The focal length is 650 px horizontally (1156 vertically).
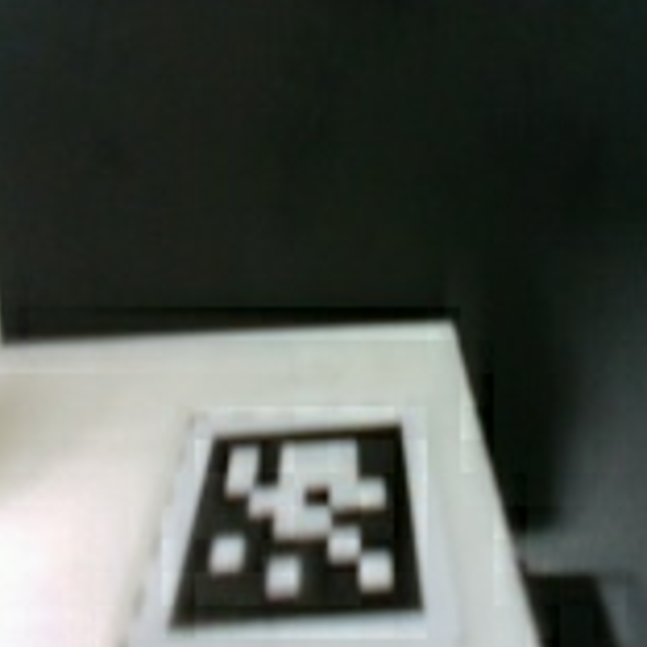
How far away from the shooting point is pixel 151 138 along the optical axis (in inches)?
3.31

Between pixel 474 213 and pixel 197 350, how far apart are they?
37 millimetres

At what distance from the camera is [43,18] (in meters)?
0.08

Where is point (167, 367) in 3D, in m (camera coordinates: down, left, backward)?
(0.003, 0.019, -0.080)

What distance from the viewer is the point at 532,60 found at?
0.08 m

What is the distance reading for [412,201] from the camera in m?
0.08

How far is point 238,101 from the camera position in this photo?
0.271 ft

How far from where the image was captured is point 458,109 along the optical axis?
8.2 centimetres

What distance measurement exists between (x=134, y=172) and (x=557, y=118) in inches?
2.13

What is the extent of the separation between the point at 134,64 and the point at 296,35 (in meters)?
0.02

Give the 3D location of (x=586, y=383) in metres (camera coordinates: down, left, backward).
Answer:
(0.005, -0.036, -0.089)

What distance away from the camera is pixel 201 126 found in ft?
0.27

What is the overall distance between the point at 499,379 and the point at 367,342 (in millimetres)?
20

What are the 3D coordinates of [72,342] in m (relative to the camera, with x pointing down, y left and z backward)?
(0.001, 0.032, -0.088)

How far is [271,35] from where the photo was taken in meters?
0.08

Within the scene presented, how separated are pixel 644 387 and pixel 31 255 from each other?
83 millimetres

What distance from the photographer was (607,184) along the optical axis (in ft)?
0.27

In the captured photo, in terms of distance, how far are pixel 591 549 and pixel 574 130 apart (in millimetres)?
35
